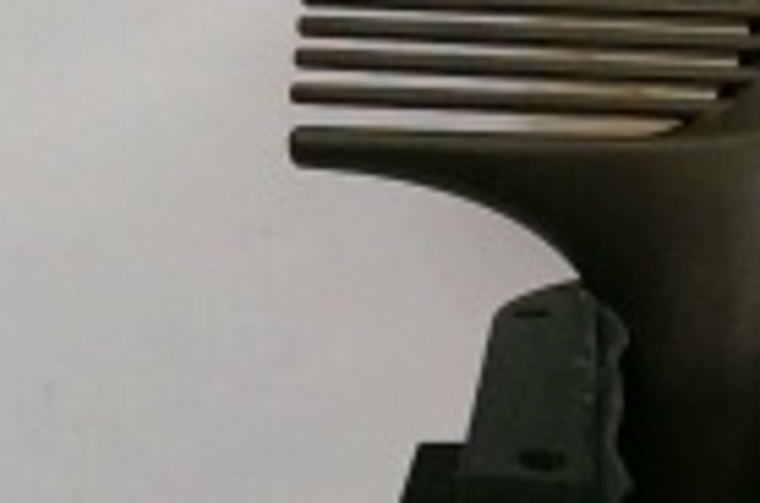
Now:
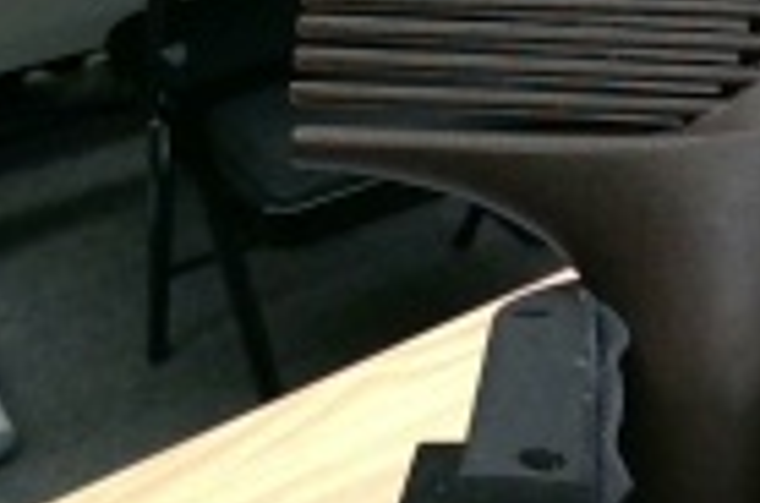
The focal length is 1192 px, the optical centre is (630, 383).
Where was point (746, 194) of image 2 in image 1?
moved
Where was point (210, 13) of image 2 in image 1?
out of view
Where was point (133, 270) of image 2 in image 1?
out of view
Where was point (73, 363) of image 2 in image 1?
out of view
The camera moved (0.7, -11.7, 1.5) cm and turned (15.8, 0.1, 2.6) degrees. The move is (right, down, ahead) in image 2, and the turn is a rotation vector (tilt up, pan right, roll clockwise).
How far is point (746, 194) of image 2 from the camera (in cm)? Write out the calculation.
Same point in image 1: it moved, so can't triangulate
Depth ≈ 9.8 cm
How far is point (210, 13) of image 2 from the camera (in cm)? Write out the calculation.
Same point in image 1: out of view, so can't triangulate
Depth ≈ 115.4 cm
